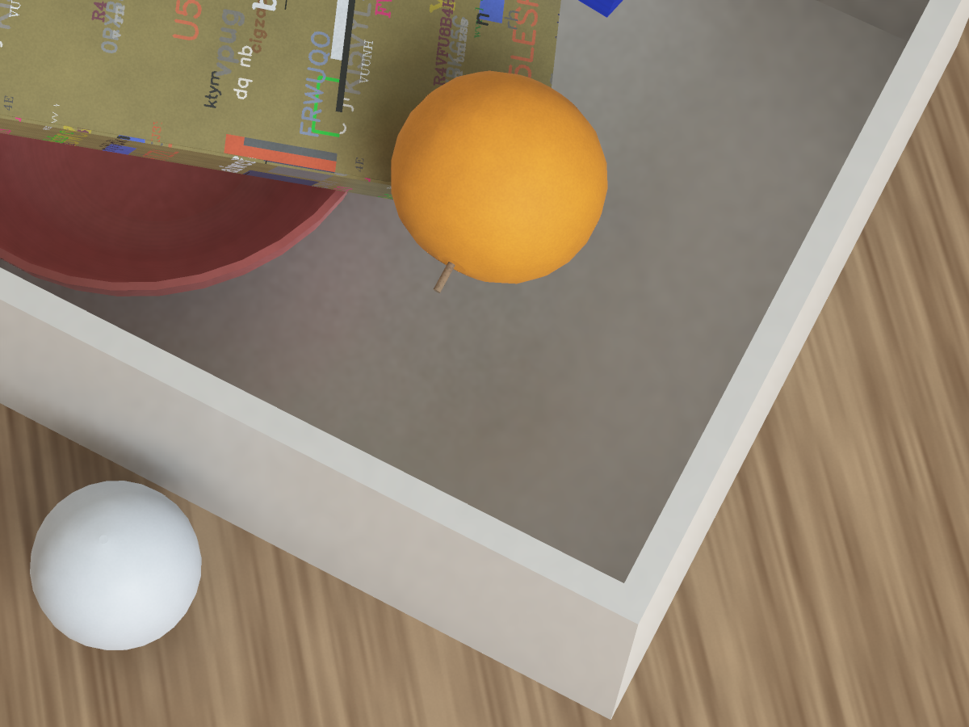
In camera coordinates, the spot at (106, 428) has a depth of 74.6 cm.
Comparing how far the spot at (123, 158) and the ball at (115, 565) are from the camera, the farther is the spot at (123, 158).
The ball at (115, 565) lies at a distance from the spot at (886, 79) of about 35.0 cm.
The range from the camera to the spot at (886, 79) is 84.2 cm.
The distance separating the spot at (775, 218) and the spot at (761, 415) is roughly 10.1 cm.
Between the spot at (812, 271) and the spot at (775, 218), the one that lies farther from the camera is the spot at (775, 218).
The spot at (761, 415) lies at roughly 74.9 cm from the camera.
Along the camera's viewing axis, the spot at (642, 392) is 79.2 cm out.
